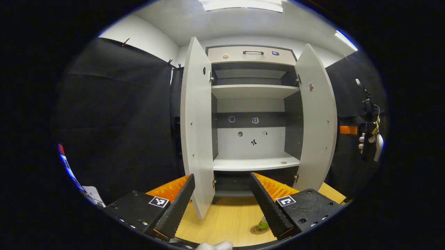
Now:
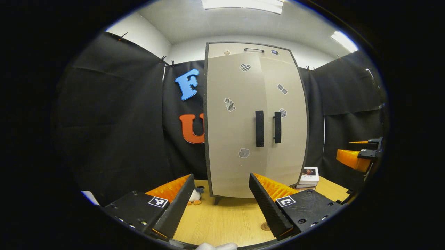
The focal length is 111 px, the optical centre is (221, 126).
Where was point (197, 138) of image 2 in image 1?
hidden
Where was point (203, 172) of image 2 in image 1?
hidden
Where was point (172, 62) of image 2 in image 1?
[179, 65]
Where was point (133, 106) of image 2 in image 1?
[141, 110]
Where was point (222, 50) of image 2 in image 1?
[221, 54]
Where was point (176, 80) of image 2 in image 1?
hidden
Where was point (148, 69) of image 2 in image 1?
[154, 73]
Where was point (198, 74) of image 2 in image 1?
hidden
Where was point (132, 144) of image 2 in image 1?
[140, 144]
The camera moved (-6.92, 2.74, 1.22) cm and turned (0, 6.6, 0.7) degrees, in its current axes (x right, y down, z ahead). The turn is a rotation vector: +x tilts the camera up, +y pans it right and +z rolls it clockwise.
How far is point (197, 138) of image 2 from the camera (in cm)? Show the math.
Match in image 1: hidden, so can't triangulate
Depth by eye ~ 108.4 cm
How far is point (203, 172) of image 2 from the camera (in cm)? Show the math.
Match in image 1: hidden, so can't triangulate
Depth by eye ~ 108.9 cm
